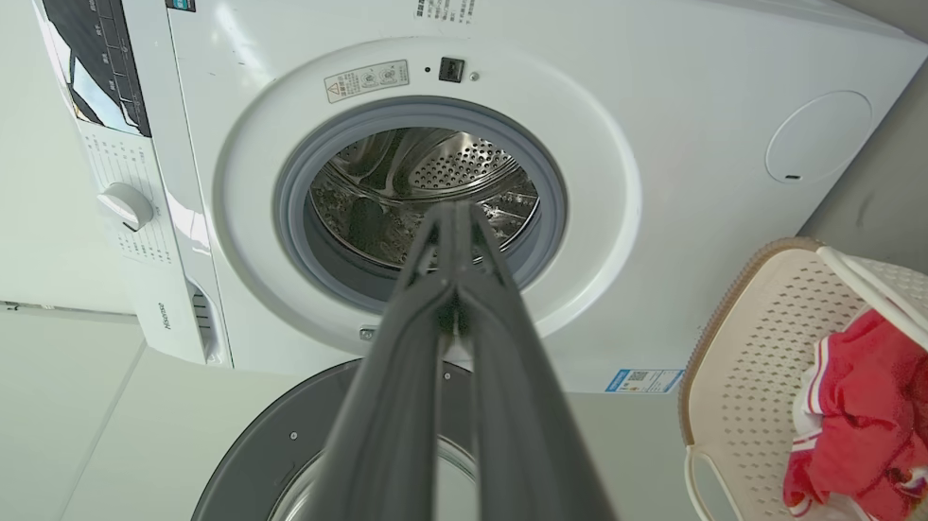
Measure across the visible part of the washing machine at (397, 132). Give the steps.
Actual span ≈ 81.3 cm
Opposite edges: (67, 108), (847, 165)
Span in the image = √((847 - 67)² + (165 - 108)²) = 782 px
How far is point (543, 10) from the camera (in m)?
0.388
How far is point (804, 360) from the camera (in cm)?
53.5
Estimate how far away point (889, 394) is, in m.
0.372
